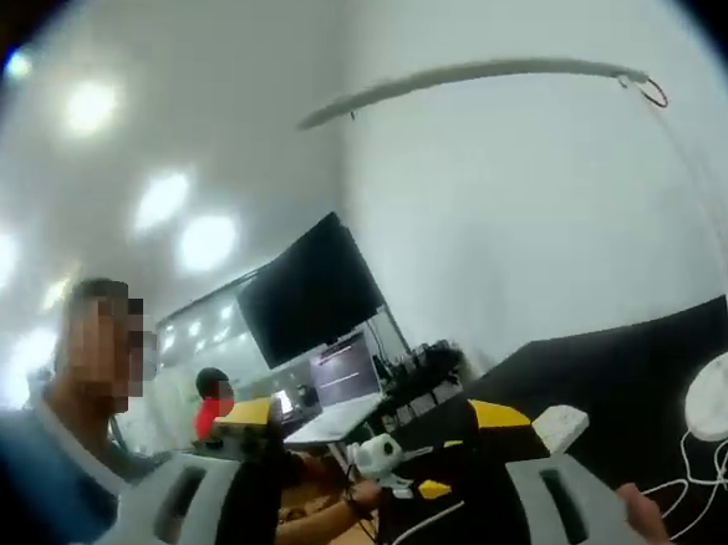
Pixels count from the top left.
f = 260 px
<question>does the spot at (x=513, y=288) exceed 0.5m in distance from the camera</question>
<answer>yes</answer>
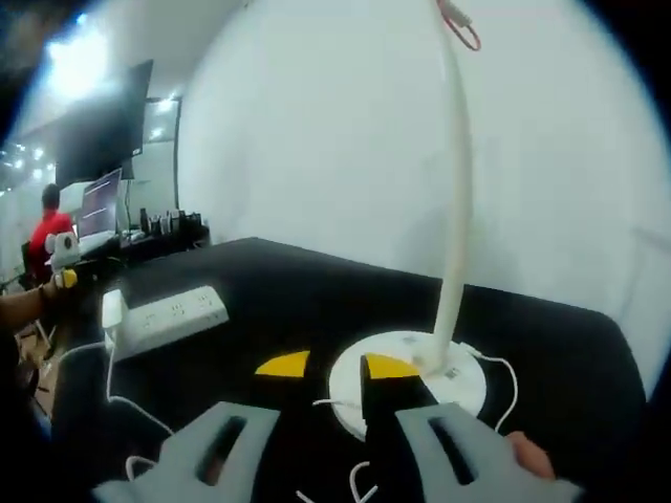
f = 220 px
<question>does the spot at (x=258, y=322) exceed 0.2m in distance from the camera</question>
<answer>yes</answer>
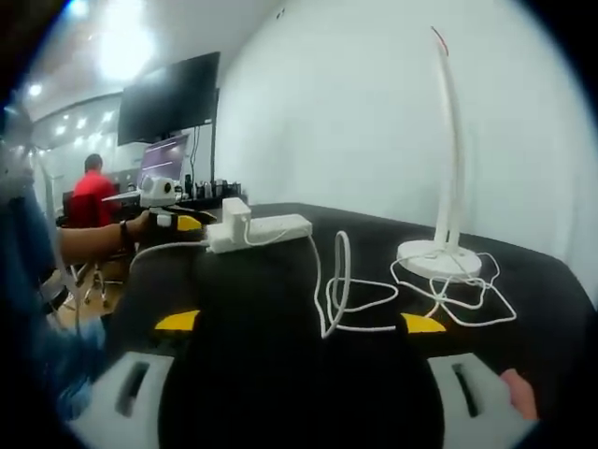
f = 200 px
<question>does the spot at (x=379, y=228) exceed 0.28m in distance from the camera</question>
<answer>yes</answer>
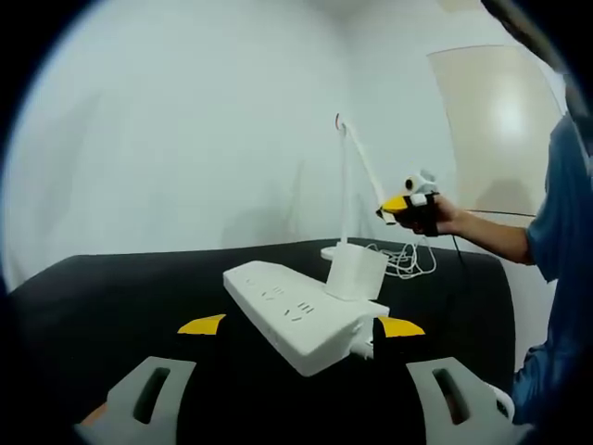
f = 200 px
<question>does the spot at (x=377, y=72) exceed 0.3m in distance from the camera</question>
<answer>yes</answer>
